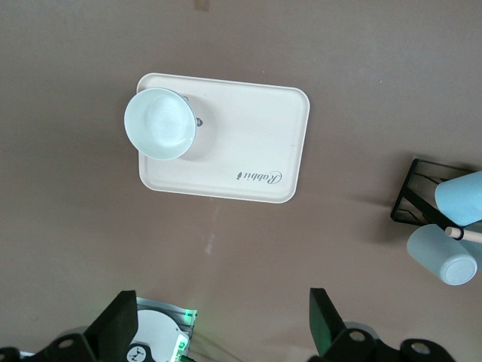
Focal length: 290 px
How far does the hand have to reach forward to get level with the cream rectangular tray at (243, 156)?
about 40.2 centimeters
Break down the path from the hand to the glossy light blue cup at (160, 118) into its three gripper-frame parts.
left by 14.0 centimeters, up by 14.7 centimeters and forward by 37.2 centimeters
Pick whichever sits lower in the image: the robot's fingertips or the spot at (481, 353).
the spot at (481, 353)
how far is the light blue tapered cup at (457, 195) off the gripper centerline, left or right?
right by 33.4 centimeters
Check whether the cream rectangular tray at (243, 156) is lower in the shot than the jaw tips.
no
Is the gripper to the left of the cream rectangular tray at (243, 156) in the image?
yes
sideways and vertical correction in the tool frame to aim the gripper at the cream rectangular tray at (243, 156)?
right by 1.0 centimeters and up by 8.0 centimeters
